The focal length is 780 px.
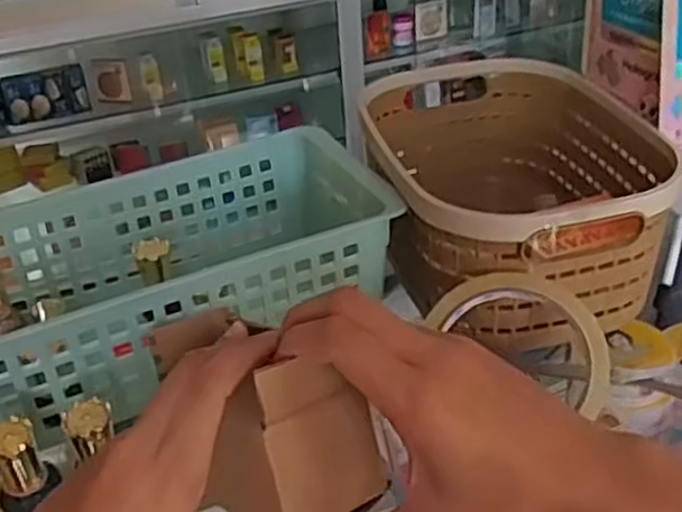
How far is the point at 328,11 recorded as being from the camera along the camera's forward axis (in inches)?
80.28

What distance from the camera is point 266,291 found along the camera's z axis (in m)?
0.426

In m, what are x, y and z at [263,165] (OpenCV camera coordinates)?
(-0.054, -0.062, 0.534)

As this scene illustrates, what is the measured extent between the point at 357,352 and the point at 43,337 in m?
0.179

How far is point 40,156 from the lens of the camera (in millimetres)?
1834

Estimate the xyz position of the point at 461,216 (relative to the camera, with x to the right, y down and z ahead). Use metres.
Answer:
(0.063, -0.021, 0.412)

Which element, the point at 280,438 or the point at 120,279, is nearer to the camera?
the point at 280,438

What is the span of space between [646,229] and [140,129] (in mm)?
1581

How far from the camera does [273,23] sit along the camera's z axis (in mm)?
2080

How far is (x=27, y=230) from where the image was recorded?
0.479 metres

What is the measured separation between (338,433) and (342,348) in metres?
0.041

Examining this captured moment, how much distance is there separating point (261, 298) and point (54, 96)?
145.6cm

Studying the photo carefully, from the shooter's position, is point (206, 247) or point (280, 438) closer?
point (280, 438)

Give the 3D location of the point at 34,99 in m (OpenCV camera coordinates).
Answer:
(-0.671, -0.342, 1.688)

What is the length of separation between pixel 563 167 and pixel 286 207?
20.4 cm

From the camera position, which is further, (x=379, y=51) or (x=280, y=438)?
(x=379, y=51)

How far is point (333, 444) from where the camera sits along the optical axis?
30.9cm

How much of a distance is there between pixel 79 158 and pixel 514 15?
1.179 m

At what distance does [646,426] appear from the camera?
2.014 feet

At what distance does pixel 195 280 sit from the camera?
1.343 feet

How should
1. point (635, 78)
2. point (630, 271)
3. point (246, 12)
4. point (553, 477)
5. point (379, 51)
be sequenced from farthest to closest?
point (379, 51), point (246, 12), point (635, 78), point (630, 271), point (553, 477)

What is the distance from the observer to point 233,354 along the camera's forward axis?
31.4 cm

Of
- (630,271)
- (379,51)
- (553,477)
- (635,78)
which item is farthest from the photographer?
(379,51)
